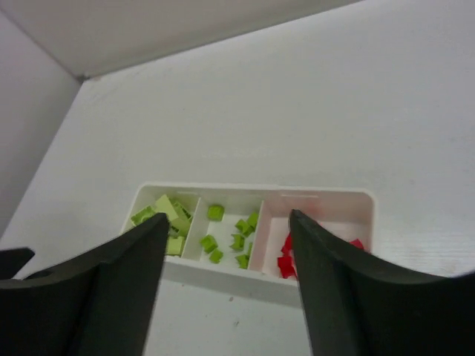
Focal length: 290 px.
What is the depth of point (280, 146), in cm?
41.1
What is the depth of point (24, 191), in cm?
68.5
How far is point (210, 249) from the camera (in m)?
0.361
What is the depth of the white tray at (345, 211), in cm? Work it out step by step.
Physical span ≈ 12.6 cm
Opposite edges: (245, 295), (250, 185)
Span in pixels = √((250 − 245)² + (295 − 185)²) = 110 px
Depth = focal length × physical span ÷ span in pixels = 290 × 12.6 ÷ 110 = 33.2 cm
